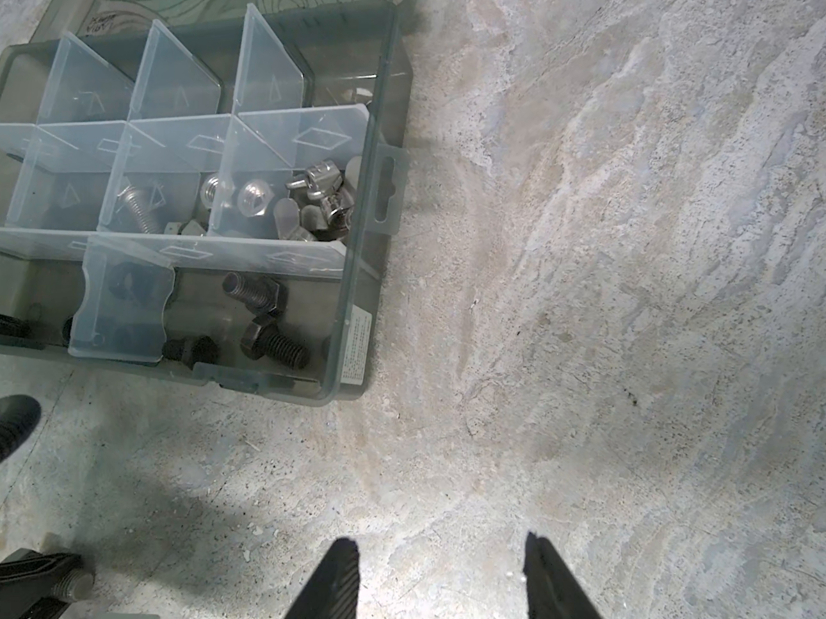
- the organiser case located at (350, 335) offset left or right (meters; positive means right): -0.04
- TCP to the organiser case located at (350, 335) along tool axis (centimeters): 12
